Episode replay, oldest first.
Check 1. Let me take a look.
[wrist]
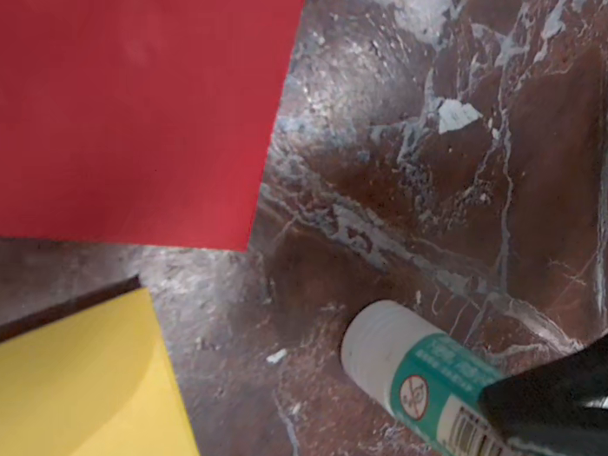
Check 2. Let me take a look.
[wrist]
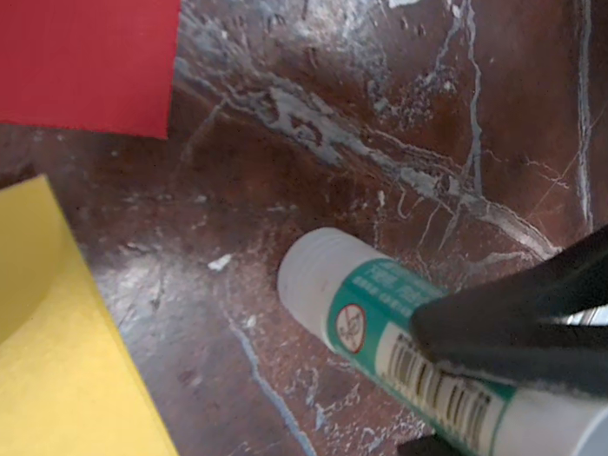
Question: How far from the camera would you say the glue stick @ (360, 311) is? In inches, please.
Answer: Approximately 5.0 inches.

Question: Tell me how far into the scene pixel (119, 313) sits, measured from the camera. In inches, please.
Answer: Somewhere near 5.4 inches.

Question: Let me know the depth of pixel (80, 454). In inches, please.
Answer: It's about 5.6 inches away.

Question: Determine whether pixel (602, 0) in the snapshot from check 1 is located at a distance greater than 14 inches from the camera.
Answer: no

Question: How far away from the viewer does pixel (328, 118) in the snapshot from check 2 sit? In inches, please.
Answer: Somewhere near 5.8 inches.

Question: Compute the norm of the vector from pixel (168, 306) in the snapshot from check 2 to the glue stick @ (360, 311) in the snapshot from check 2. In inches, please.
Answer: I get 1.7 inches.

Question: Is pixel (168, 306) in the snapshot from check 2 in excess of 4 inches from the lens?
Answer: yes

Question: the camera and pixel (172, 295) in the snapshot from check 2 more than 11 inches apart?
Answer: no

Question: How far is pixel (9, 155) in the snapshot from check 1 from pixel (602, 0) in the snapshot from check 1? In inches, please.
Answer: About 6.7 inches, straight-line.

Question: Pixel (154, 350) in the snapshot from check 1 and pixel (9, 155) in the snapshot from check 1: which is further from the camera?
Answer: Pixel (154, 350) in the snapshot from check 1 is deeper.

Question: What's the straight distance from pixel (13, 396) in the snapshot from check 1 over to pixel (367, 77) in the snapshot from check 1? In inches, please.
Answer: It's about 3.7 inches.

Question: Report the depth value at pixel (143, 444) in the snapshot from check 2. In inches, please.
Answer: About 5.8 inches.

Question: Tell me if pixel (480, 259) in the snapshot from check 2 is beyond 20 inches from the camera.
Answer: no

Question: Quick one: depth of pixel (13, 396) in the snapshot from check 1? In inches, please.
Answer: Approximately 5.2 inches.

